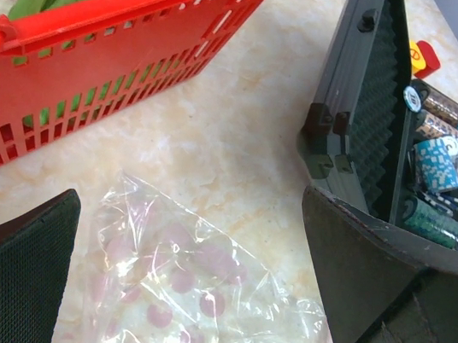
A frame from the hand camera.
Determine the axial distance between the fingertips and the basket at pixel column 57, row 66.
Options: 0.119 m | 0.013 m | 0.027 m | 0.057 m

0.119 m

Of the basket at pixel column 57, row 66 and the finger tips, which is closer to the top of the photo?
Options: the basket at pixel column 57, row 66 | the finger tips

the basket at pixel column 57, row 66

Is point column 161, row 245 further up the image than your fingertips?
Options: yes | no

no

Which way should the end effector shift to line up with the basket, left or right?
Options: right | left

left

